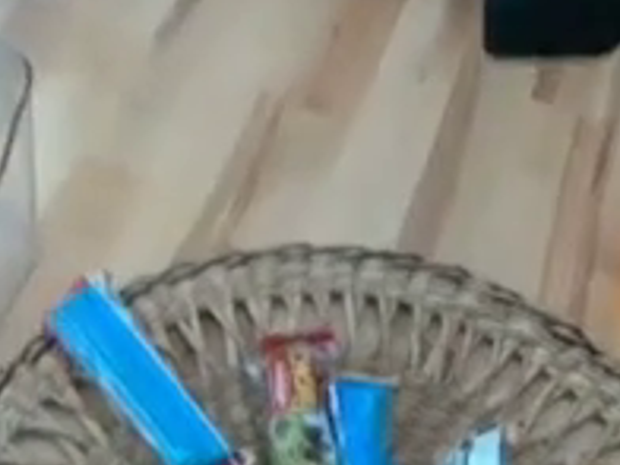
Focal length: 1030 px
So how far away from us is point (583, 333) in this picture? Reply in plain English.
The image puts point (583, 333) at a depth of 0.498m.

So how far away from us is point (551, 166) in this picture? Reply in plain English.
The image puts point (551, 166) at a depth of 0.569m.

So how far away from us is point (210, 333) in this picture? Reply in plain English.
The image puts point (210, 333) at a depth of 0.481m.

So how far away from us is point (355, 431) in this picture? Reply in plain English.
The image puts point (355, 431) at a depth of 0.423m.

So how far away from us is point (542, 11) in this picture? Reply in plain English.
The image puts point (542, 11) at a depth of 0.271m.

